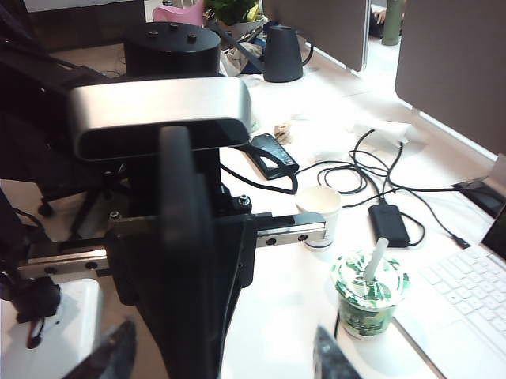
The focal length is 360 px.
### Right or left: which way to slide the gripper toward the green cup at pixel (368, 303)?
right

### How far does the TCP still need to travel forward to reach the level of the green cup at pixel (368, 303), in m?
0.226 m

